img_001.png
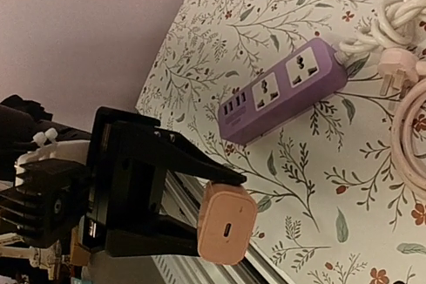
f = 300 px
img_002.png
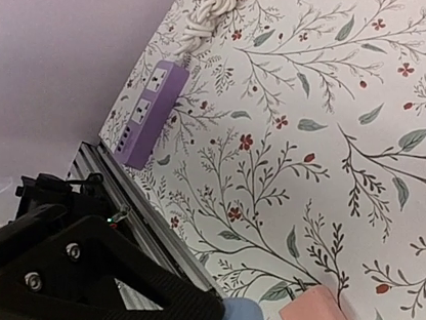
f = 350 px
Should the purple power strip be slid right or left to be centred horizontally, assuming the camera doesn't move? Right
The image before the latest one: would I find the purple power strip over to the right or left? Right
